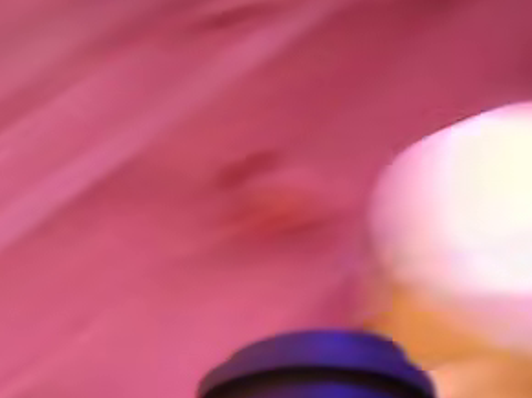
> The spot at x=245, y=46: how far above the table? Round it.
0 inches
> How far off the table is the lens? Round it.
9 inches
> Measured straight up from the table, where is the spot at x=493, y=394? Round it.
2 inches
